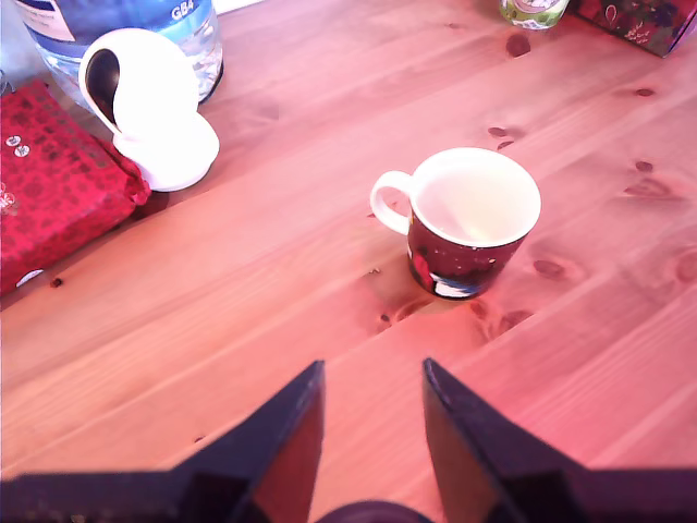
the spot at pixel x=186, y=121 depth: 38 centimetres
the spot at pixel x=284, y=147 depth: 44 centimetres
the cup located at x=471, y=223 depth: 38 centimetres
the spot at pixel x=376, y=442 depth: 30 centimetres
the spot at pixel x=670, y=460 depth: 30 centimetres
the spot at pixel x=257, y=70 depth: 50 centimetres
